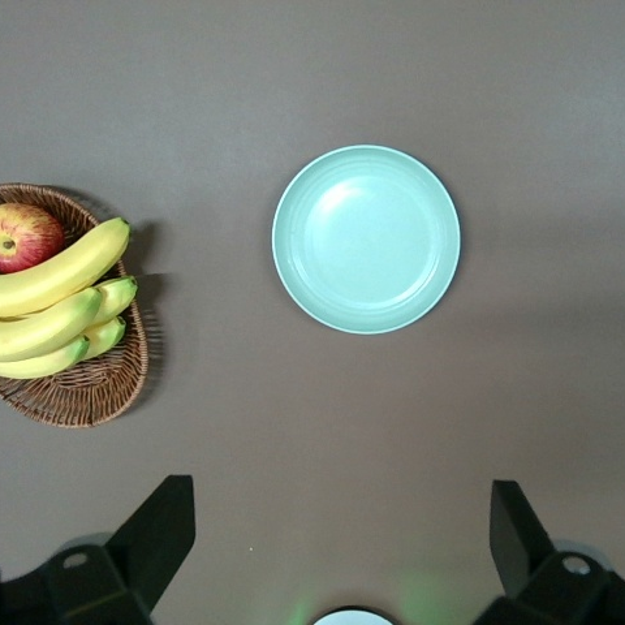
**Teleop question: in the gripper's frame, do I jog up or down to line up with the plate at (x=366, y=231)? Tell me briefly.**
Go up.

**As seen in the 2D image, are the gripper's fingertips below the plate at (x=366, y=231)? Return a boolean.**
True.

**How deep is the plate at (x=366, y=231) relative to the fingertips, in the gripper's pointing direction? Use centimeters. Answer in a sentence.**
Ignoring sideways offset, the plate at (x=366, y=231) is ahead of the fingertips along the gripper's pointing direction by 39.8 cm.

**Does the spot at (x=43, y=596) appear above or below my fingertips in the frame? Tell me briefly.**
The spot at (x=43, y=596) appears below the fingertips in the frame.

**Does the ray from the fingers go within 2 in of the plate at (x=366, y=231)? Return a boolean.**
False

